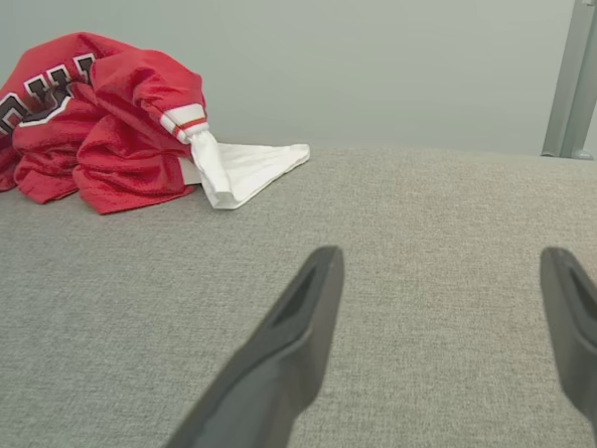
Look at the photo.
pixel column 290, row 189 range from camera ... 37.2 centimetres
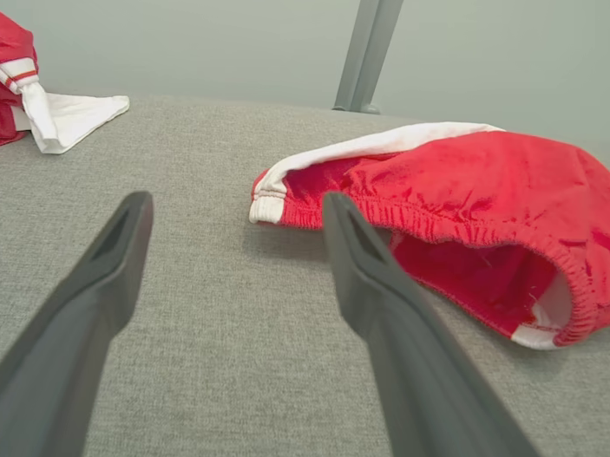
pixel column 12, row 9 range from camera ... 57.1 centimetres
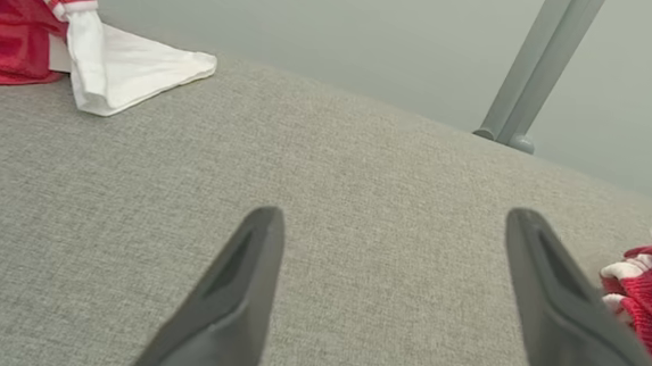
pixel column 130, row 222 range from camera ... 25.1 centimetres
